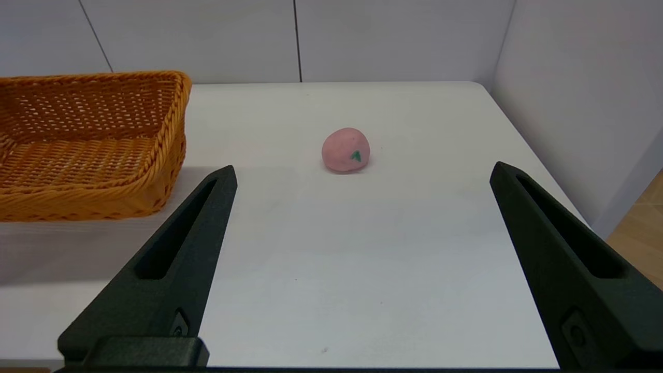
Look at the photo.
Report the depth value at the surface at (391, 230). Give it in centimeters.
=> 34.7
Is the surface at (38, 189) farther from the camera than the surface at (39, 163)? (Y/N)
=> N
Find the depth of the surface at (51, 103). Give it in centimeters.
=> 41.3
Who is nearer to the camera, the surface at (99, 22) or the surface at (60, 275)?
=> surface at (60, 275)
